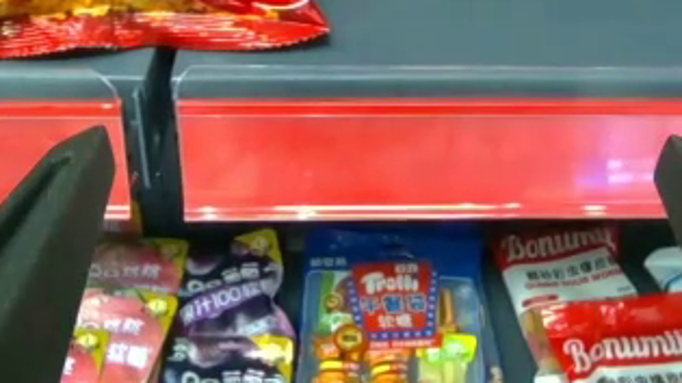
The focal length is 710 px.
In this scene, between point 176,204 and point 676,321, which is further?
point 676,321

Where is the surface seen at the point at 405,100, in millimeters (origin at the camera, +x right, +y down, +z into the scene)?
(18, -25, 192)

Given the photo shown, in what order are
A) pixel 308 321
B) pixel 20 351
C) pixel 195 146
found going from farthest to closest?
pixel 308 321
pixel 195 146
pixel 20 351

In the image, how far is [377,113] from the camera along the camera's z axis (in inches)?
7.58

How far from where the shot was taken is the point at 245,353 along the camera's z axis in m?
0.494

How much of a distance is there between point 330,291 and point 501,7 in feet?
1.059

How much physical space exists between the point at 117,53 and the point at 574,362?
0.394 m

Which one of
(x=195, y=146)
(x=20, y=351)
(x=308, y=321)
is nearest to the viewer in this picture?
(x=20, y=351)

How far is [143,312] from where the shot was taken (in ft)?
1.672

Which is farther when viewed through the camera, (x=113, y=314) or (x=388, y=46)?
(x=113, y=314)

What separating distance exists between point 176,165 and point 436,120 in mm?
75

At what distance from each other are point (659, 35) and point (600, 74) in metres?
0.035

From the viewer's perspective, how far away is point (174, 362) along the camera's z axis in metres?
0.492

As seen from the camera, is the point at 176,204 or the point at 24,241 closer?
the point at 24,241

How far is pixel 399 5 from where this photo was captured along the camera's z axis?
226 millimetres

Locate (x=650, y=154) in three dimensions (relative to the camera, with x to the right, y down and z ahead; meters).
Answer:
(0.087, -0.010, 0.199)

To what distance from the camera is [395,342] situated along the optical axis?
48.8cm

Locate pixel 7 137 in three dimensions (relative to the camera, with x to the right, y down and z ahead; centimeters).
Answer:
(-9.4, -1.5, 19.8)

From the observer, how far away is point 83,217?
4.23 inches

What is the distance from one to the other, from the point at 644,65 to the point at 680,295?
1.217 feet

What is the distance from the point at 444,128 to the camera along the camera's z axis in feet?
0.635

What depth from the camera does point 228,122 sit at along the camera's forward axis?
19.3cm

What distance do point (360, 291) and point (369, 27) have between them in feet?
1.056
